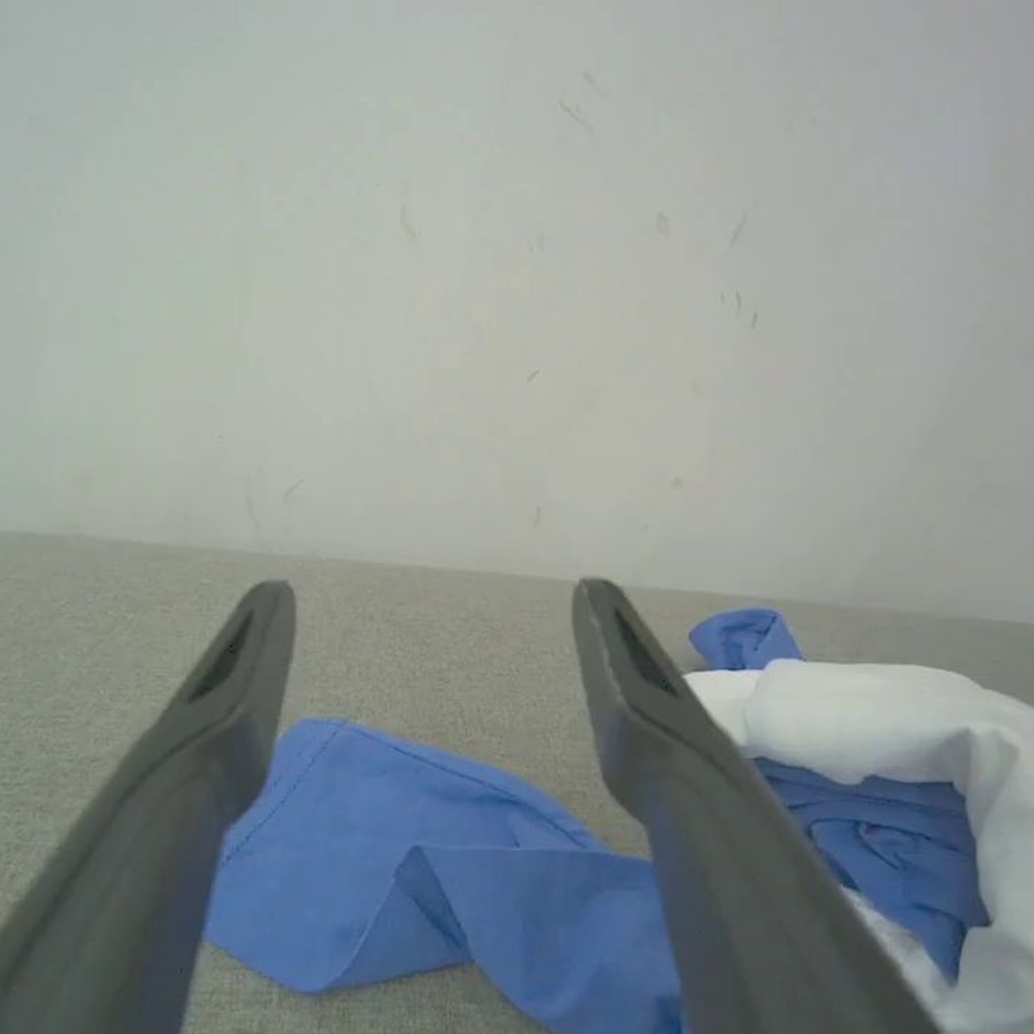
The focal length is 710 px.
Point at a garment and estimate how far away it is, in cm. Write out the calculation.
Position in the image: (741, 636)
Opposite edges: (694, 647), (791, 632)
Size in the image = √((791 - 694)² + (647 - 632)²) = 98 px
Physical size ≈ 5.0 cm
Depth = focal length · physical size / size in the image = 710 · 5.0 / 98 = 36.2 cm
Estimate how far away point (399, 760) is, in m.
0.30
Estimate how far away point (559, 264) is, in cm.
58.0
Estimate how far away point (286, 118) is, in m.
0.53
